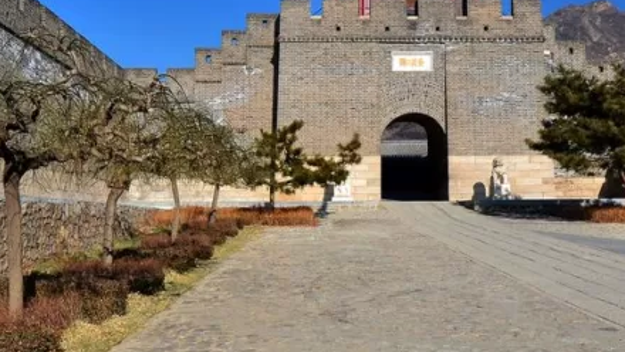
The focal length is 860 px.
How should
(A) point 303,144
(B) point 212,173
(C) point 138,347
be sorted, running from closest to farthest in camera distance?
(C) point 138,347, (B) point 212,173, (A) point 303,144

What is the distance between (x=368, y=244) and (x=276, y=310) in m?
9.53

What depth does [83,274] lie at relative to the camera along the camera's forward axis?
1211cm

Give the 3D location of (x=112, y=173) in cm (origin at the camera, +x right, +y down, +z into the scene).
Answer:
(-290, -3, 1233)

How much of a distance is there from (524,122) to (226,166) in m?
22.7

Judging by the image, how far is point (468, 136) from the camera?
128 feet

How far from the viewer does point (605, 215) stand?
25.5 m

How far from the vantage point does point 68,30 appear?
955 inches

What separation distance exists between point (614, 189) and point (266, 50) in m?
16.8

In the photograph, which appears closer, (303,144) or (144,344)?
(144,344)

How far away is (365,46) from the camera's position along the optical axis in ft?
130

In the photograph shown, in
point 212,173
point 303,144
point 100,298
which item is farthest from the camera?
point 303,144

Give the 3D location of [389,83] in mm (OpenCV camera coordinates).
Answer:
(3560, -4327, 39617)

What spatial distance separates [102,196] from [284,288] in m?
14.0

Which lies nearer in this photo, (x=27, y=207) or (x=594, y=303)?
(x=594, y=303)

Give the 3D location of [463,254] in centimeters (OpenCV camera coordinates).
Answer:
(302, 157, 1736)

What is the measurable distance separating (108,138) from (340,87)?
29.2 m

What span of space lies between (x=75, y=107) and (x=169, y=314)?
9.52 feet

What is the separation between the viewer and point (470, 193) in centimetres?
3892

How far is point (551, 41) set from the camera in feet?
134

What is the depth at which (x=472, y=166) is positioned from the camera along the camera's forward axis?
38872mm

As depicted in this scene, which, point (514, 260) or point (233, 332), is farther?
point (514, 260)

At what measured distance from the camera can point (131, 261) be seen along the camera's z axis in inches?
540
